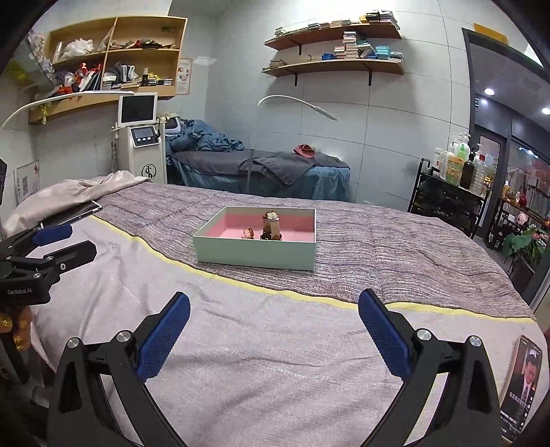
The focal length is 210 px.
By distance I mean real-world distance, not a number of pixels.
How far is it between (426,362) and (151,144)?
5.719 feet

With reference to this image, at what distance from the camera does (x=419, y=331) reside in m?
0.063

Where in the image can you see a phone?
(523, 382)

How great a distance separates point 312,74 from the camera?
1373mm

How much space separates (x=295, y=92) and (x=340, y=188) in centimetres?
104.3

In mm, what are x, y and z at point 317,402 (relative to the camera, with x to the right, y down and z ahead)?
(35, 140, 128)

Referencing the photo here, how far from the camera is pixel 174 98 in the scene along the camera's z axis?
7.135 ft

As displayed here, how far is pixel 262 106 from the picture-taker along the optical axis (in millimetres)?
1852

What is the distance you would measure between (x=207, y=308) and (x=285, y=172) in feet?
2.898

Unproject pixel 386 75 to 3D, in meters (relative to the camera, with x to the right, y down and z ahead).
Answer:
(0.765, -1.066, 0.995)

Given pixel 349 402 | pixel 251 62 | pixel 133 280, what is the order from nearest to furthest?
pixel 349 402 → pixel 133 280 → pixel 251 62

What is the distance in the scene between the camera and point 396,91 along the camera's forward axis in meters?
1.002

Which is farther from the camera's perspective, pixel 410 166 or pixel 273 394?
pixel 410 166

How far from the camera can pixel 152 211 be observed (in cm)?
51.0

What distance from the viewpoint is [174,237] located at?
0.410 m

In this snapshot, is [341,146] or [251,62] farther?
[251,62]

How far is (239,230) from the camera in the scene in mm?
455

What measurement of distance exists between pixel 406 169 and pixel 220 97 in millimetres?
2324
